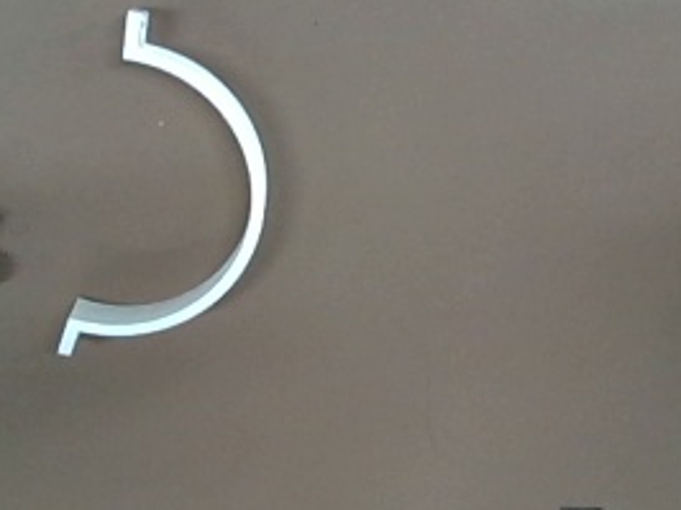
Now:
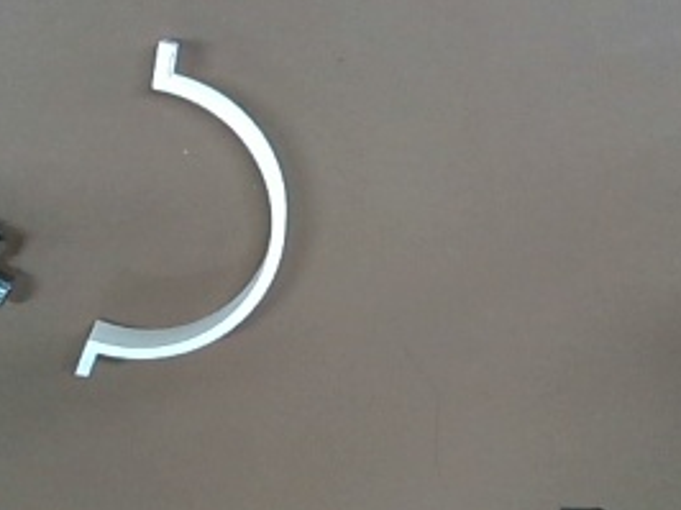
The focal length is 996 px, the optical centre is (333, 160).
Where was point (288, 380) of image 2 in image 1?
[274, 352]
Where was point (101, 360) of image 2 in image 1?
[83, 338]
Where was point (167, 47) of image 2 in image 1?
[137, 16]
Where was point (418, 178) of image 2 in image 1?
[400, 141]
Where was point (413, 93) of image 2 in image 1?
[391, 55]
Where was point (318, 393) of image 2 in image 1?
[306, 364]
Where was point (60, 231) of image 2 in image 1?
[35, 209]
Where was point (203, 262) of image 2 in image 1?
[183, 235]
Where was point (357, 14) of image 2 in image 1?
out of view
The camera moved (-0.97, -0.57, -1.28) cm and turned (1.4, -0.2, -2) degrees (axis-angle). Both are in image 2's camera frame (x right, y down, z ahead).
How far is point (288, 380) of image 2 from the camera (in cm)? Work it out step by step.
Same point in image 1: (274, 352)
Lens distortion: small
Corrected for the turn = (274, 352) rotated by (-1.4, 0.2, 2) degrees = (270, 375)
Parallax in x = 270 - 288 = -18 px
Pixels from centre = 270 - 333 = -63 px
Depth = (focal length · move right - pixels from centre · move ahead) / parallax = (996 · (-0.97) - (-63) · (-1.28)) / (-18) = (-966.12 - 80.64) / (-18) = -1046.76 / (-18) = 58.2 cm
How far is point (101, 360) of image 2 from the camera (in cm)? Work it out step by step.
Same point in image 1: (83, 338)
Lens distortion: small
Corrected for the turn = (83, 338) rotated by (-1.4, 0.2, 2) degrees = (79, 354)
Parallax in x = 79 - 101 = -22 px
Pixels from centre = 79 - 333 = -254 px
Depth = (focal length · move right - pixels from centre · move ahead) / parallax = (996 · (-0.97) - (-254) · (-1.28)) / (-22) = (-966.12 - 325.12) / (-22) = -1291.24 / (-22) = 58.7 cm
